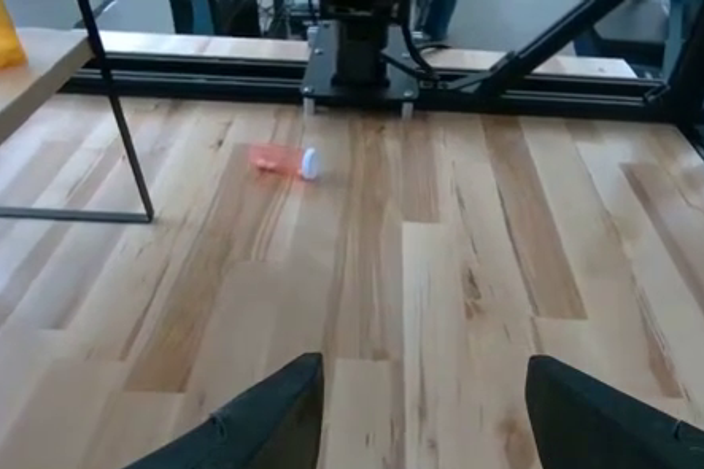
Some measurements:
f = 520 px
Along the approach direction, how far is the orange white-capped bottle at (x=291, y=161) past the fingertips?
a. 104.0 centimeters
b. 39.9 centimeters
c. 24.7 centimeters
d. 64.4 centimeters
b.

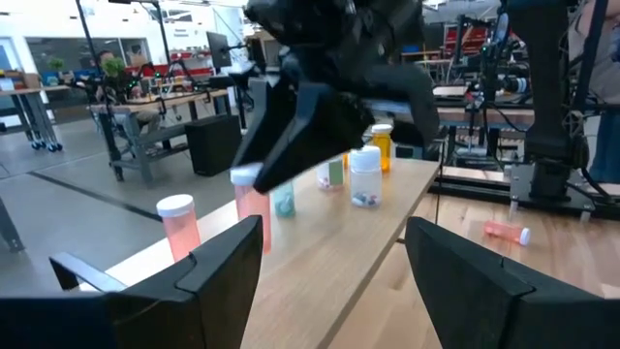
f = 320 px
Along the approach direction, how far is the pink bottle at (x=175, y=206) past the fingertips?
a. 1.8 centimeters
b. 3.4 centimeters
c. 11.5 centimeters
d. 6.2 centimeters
c.

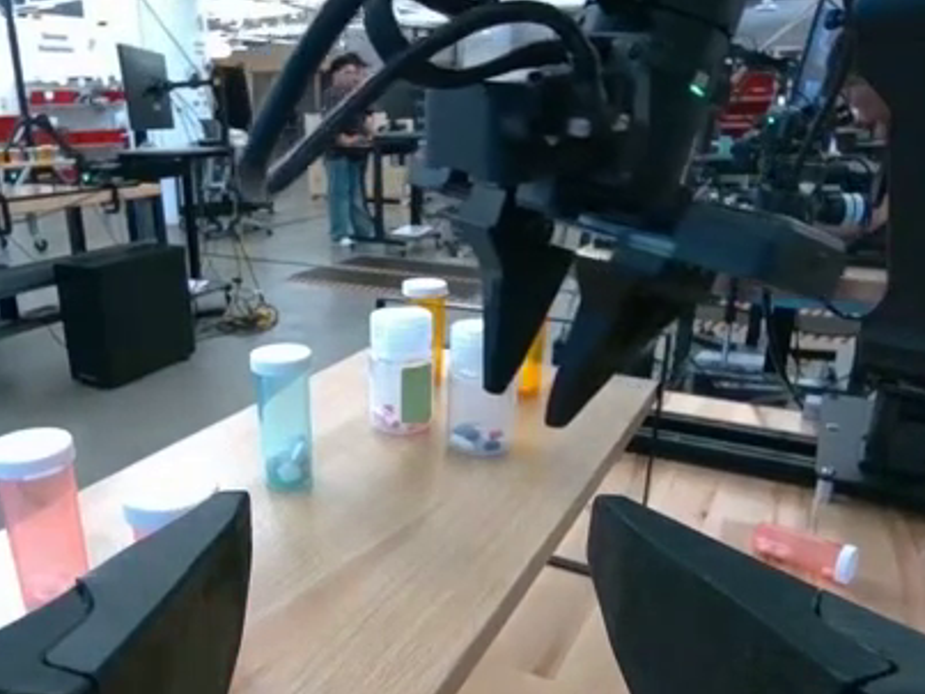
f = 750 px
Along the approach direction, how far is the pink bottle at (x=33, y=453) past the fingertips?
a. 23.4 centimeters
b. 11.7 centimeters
b.

